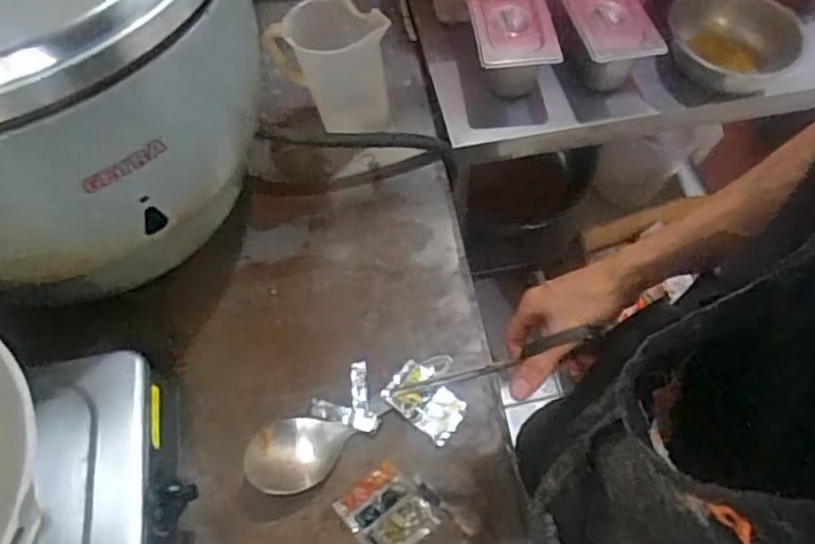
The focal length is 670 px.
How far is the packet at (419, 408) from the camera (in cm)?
75.4
